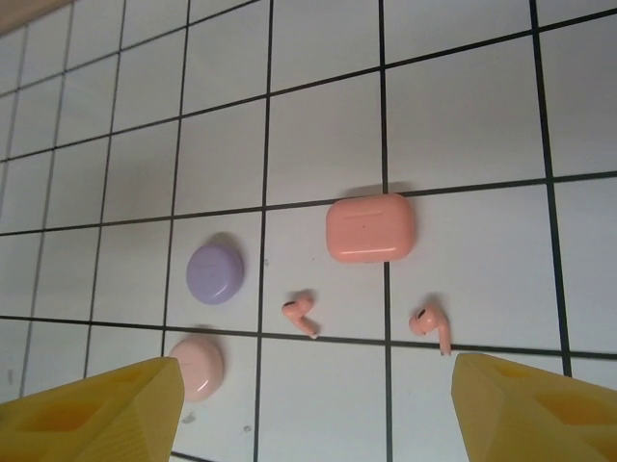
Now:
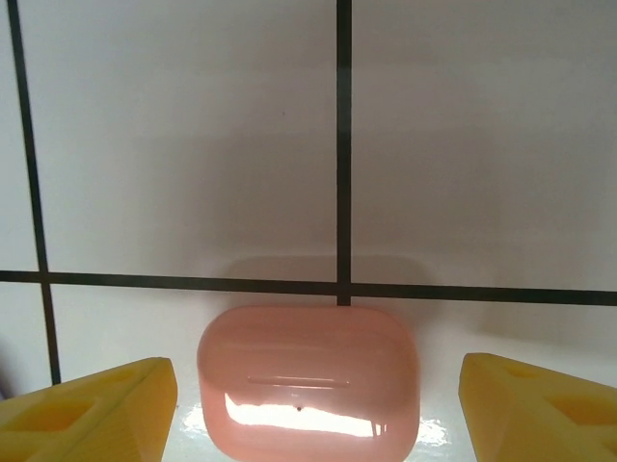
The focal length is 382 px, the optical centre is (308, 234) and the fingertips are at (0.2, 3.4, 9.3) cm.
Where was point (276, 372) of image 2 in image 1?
[355, 213]
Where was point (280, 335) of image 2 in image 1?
[357, 202]
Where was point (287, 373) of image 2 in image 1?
[359, 214]
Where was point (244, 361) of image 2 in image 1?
[343, 212]
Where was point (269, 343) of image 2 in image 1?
[353, 204]
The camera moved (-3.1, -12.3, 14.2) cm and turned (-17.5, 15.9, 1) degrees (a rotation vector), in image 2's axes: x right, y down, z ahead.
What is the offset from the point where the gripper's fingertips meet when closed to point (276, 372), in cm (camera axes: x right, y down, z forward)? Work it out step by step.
Same point in image 1: (355, 213)
Lens distortion: small
With the camera's turn undone = (355, 213) rotated by (17.5, -15.9, -1) degrees = (245, 89)
Disparity in y = 89 - 372 = -283 px
Pixels from centre = 89 - 234 = -145 px
Depth = (focal length × move down - pixels from centre × move ahead) / disparity = (382 × (-12.3) - (-145) × 14.2) / (-283) = (-4698.6 - (-2059)) / (-283) = -2639.6 / (-283) = 9.3 cm
Right of the camera = (x - centre x) × depth / focal length = (276 - 308) × 9.3 / 382 = -0.8 cm
Down from the camera = (y - centre y) × depth / focal length = (372 - 234) × 9.3 / 382 = 3.4 cm
Offset = (right, down, depth) - fingertips = (-0.8, 3.4, 9.3) - (0.2, 3.4, 9.3) = (-1.0, 0.0, 0.0) cm
Between the fingers? yes
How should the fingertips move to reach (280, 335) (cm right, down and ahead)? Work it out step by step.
Same point in image 1: (357, 202)
Lens distortion: small
With the camera's turn undone = (357, 202) rotated by (17.5, -15.9, -1) degrees = (247, 76)
Disparity in y = 76 - 335 = -259 px
Pixels from centre = 76 - 234 = -158 px
Depth = (focal length × move down - pixels from centre × move ahead) / disparity = (382 × (-12.3) - (-158) × 14.2) / (-259) = (-4698.6 - (-2243.6)) / (-259) = -2455 / (-259) = 9.5 cm
Right of the camera = (x - centre x) × depth / focal length = (280 - 308) × 9.5 / 382 = -0.7 cm
Down from the camera = (y - centre y) × depth / focal length = (335 - 234) × 9.5 / 382 = 2.5 cm
Offset = (right, down, depth) - fingertips = (-0.7, 2.5, 9.5) - (0.2, 3.4, 9.3) = (-0.9, -0.9, 0.2) cm
Between the fingers? maybe
